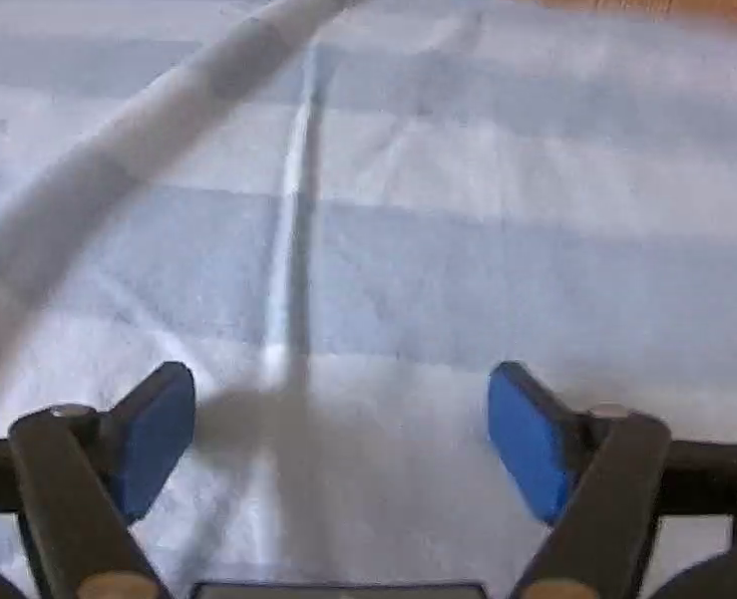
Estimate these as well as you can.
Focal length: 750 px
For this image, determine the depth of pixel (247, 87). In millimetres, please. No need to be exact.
289
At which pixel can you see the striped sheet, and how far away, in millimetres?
(155, 201), 229 mm
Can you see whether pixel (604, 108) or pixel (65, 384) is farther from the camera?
pixel (604, 108)
